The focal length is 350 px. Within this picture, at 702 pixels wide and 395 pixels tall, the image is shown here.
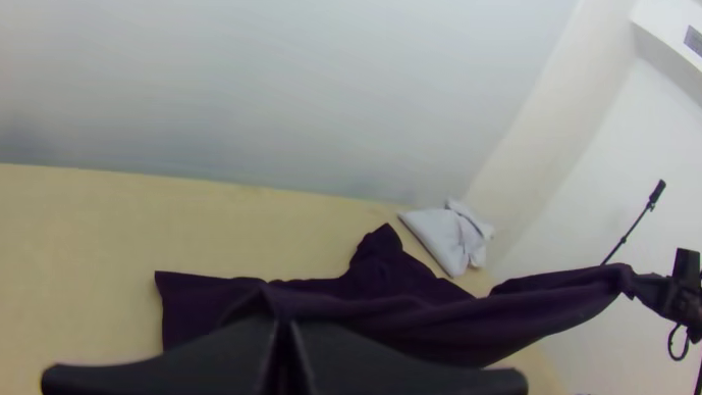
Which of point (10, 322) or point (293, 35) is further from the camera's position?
point (293, 35)

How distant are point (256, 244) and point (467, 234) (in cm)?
57.9

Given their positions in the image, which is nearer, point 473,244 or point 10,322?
point 10,322

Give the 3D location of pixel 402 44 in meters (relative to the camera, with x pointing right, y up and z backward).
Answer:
(0.134, 0.359, -0.773)

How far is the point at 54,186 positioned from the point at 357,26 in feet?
2.127

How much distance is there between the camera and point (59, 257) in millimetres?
315

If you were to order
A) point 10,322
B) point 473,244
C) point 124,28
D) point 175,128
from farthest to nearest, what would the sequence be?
point 473,244 → point 175,128 → point 124,28 → point 10,322

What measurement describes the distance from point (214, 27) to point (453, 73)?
0.639 m

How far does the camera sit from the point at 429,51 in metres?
0.822

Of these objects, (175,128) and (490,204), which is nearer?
(175,128)

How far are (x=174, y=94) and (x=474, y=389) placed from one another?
2.242 feet

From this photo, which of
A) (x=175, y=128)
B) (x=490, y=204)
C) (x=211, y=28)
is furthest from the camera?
(x=490, y=204)

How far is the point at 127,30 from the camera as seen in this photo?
1.528 ft

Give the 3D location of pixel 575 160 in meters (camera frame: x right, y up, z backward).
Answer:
(1.316, 0.233, -1.734)

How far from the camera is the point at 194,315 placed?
0.349m

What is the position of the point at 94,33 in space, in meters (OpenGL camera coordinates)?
(-0.415, 0.296, -0.432)

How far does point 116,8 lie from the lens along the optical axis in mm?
431

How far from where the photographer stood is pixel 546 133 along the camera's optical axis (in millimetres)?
1368

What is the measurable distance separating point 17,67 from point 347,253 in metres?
0.708

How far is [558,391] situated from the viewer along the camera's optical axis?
2.148ft

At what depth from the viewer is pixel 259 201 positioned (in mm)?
630

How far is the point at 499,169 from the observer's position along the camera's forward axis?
1.347m

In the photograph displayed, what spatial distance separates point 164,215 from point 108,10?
37.3 centimetres
